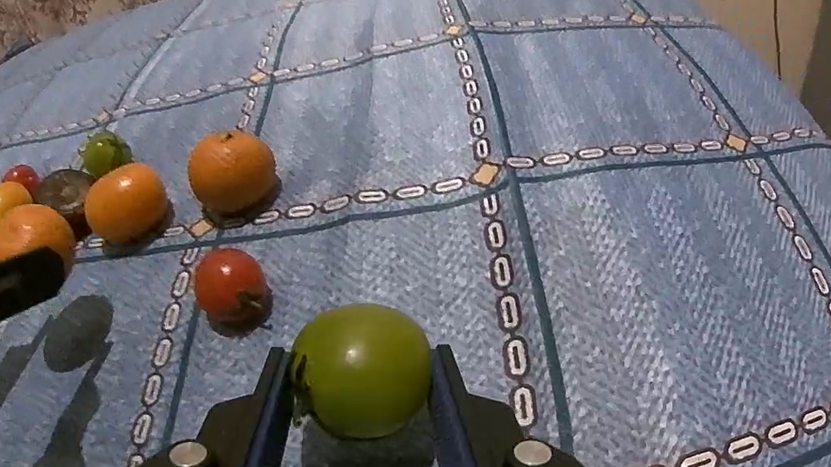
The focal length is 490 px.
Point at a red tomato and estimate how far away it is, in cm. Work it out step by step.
Pixel: (229, 283)
Edge pixels: (232, 249), (232, 323)
Size in the image = 323 - 249 = 74 px
Real size ≈ 2.6 cm
Depth = focal length · real size / size in the image = 490 · 2.6 / 74 = 17.2 cm
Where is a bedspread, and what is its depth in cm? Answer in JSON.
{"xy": [646, 203], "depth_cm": 16.4}
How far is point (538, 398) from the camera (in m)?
0.131
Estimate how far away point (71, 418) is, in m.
0.159
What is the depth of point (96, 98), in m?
0.343
